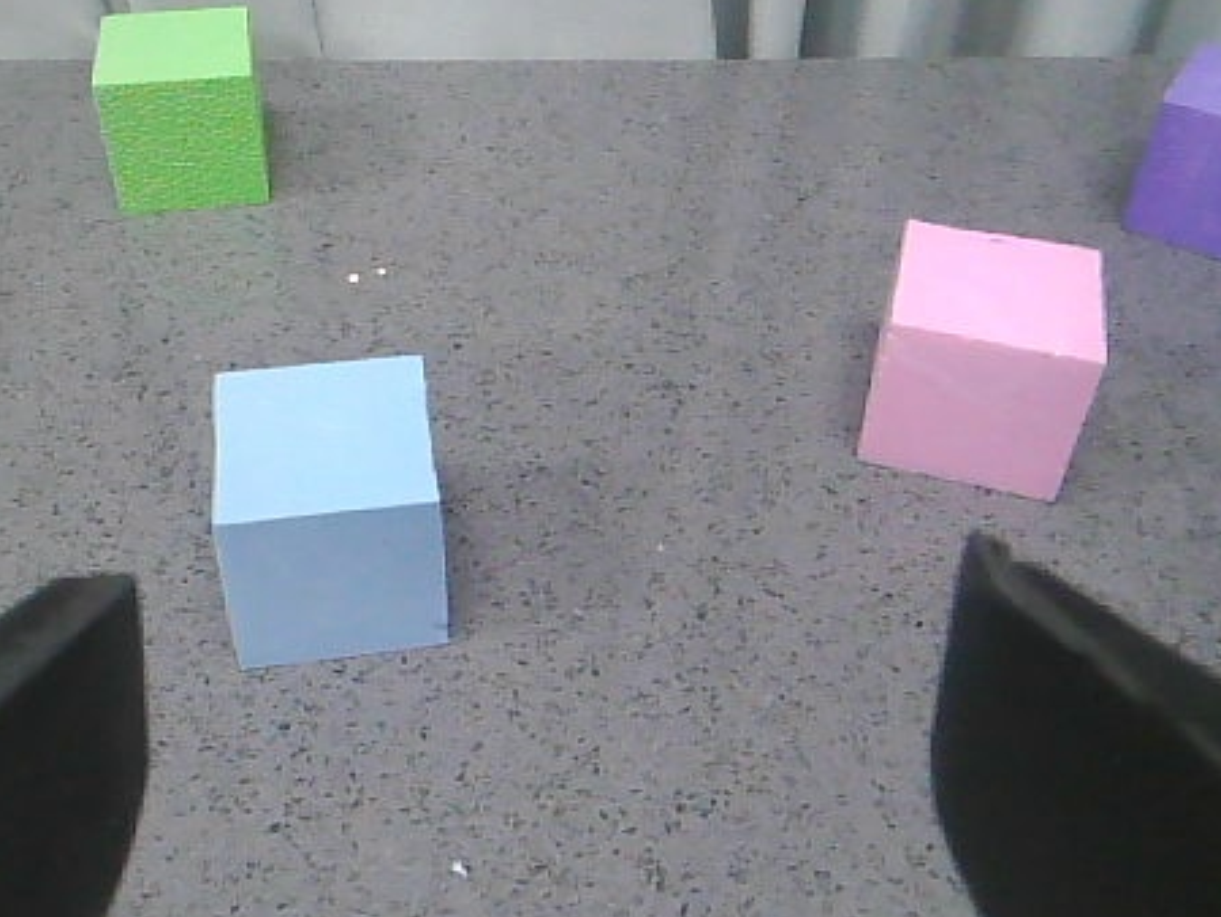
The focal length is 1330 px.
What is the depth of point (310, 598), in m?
0.362
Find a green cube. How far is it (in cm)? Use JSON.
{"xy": [175, 80], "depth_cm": 51.9}
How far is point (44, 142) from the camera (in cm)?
59.9
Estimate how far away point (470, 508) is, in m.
0.427
